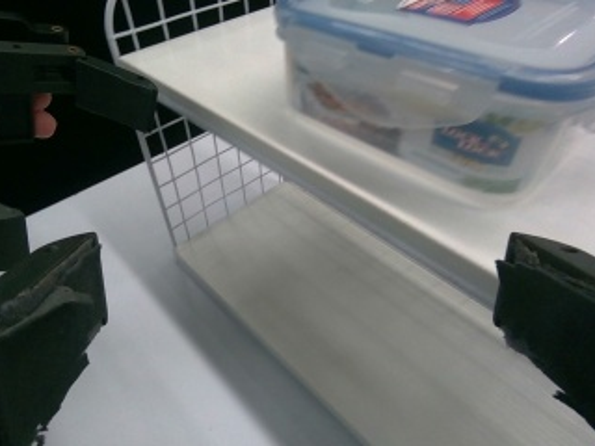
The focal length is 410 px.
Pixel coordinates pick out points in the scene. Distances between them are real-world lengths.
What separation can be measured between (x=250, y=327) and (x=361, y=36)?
0.248 meters

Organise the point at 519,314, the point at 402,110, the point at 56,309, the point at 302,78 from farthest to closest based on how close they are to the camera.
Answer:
the point at 302,78, the point at 402,110, the point at 519,314, the point at 56,309

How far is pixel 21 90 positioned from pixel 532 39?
0.653 ft

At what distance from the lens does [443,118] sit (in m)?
0.135

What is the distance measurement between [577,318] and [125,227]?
0.433 meters

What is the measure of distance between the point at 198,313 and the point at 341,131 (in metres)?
0.239

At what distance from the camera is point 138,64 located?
0.841ft

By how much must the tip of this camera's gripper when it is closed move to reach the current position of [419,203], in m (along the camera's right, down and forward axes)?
(0.045, -0.014, 0.039)

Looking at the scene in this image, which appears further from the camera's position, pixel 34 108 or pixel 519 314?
pixel 34 108

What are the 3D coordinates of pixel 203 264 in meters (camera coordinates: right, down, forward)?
(-0.089, 0.040, 0.376)

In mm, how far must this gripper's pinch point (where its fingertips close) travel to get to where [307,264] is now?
264

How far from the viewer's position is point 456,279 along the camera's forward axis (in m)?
0.139

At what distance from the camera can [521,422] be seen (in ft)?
0.904

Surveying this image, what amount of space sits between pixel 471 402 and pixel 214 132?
0.245 m

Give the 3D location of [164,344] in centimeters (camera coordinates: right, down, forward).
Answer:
(-11.2, 10.3, 33.2)

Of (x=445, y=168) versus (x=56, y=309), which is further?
(x=445, y=168)

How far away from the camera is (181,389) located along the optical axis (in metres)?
0.305

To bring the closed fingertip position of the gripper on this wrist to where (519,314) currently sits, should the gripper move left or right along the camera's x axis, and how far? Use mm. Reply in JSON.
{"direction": "right", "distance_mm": 46}

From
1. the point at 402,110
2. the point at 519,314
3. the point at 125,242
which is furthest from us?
the point at 125,242

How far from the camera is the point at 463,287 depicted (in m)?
0.138

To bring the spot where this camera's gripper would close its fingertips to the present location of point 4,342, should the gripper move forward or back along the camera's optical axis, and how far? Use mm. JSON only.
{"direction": "back", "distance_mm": 59}

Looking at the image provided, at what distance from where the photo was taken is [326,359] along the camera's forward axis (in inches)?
12.06

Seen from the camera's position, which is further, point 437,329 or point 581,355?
point 437,329

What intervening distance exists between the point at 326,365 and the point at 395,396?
2.03 inches

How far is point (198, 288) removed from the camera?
375 millimetres

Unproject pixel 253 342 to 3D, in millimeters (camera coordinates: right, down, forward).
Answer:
(-37, 100, 334)

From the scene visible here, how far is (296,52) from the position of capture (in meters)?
0.168
